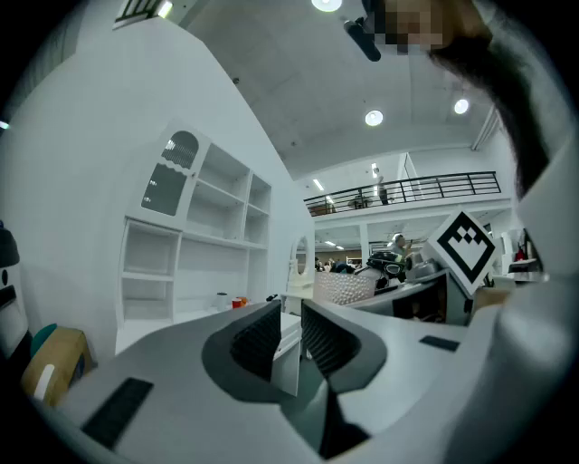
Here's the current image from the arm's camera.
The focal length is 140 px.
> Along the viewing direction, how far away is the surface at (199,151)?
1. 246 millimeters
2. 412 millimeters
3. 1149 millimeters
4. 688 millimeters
4
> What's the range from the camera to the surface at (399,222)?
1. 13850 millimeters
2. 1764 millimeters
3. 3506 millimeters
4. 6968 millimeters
3
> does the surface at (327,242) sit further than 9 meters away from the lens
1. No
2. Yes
1
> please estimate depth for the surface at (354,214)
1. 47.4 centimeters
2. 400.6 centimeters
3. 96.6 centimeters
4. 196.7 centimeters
2
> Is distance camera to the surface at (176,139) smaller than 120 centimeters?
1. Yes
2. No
1
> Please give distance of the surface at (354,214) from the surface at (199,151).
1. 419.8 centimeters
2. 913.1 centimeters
1
